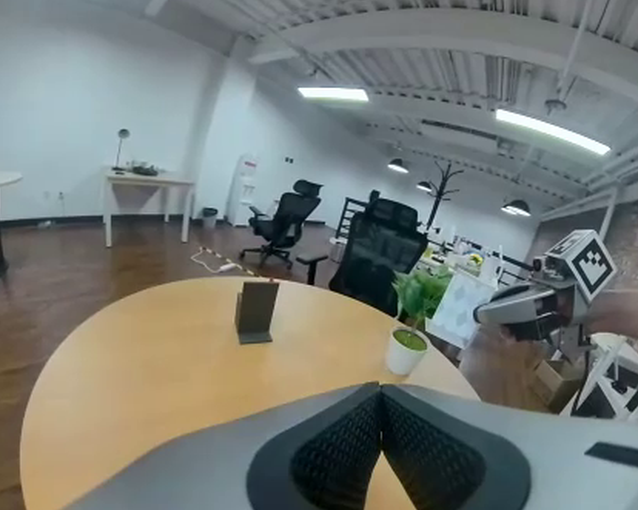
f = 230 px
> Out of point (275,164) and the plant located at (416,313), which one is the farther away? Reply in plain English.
Point (275,164) lies farther out.
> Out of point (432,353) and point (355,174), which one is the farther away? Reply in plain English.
Point (355,174) lies farther out.
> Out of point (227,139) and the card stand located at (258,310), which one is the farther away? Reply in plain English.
Point (227,139) lies farther out.
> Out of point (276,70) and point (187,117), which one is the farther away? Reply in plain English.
Point (276,70) lies farther out.
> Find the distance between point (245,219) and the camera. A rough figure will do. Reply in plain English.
Close to 14 ft.
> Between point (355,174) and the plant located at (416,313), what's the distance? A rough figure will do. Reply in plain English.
Somewhere around 18 ft.
